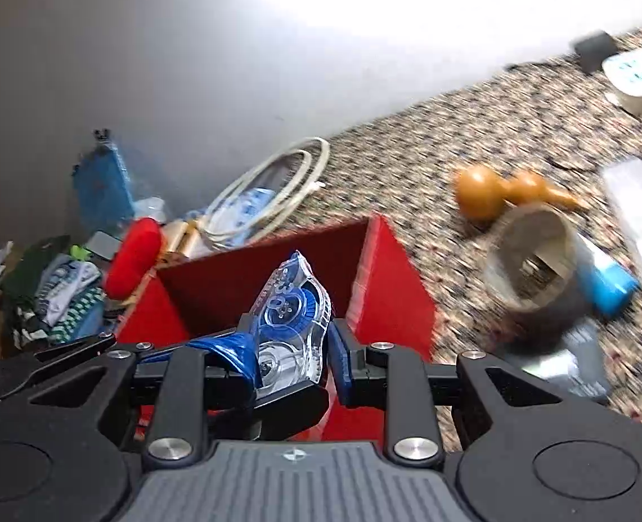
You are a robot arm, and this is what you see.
- please estimate depth for the tape roll located at (529, 262)
[1] 69.6 cm [2] 306.0 cm [3] 146.0 cm [4] 33.2 cm
- [4]
- please estimate depth for the open box located at (253, 273)
[1] 20.4 cm [2] 40.0 cm
- [2]
- please estimate depth for the spot at pixel (563, 312)
[1] 49.5 cm [2] 26.0 cm [3] 13.6 cm
- [2]
